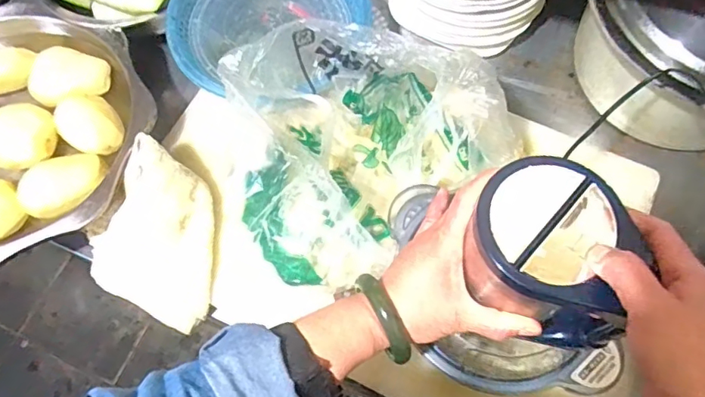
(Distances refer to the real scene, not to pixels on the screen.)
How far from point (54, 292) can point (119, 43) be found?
100.8cm

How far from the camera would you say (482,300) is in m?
0.39

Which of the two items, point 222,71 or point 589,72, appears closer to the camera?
point 222,71

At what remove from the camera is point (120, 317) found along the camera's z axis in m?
1.39

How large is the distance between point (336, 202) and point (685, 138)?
462 mm

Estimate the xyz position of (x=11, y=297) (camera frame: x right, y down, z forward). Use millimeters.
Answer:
(-935, 271, 1431)

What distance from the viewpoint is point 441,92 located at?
0.55m

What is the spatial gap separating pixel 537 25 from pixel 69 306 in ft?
4.34

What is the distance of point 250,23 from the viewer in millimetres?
698

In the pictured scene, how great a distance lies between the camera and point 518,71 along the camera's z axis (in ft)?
2.47

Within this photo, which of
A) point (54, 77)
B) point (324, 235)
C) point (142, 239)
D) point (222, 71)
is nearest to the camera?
point (222, 71)

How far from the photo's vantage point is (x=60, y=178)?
2.080 feet

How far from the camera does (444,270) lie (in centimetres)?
39.1

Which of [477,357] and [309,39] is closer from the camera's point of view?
[477,357]

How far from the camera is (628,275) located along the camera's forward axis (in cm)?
29.7

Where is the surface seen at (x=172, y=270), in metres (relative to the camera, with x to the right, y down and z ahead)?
(-0.206, 0.082, 0.599)

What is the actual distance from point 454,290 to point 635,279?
0.13m

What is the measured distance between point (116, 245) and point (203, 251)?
99 mm

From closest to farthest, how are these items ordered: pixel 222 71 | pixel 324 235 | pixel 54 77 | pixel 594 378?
pixel 594 378 < pixel 222 71 < pixel 324 235 < pixel 54 77

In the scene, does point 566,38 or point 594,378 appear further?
point 566,38

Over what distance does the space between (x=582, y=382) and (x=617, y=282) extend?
6.94 inches

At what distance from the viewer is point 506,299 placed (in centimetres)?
38.2

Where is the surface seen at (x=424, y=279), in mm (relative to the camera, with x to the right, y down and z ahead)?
(54, 61, 391)
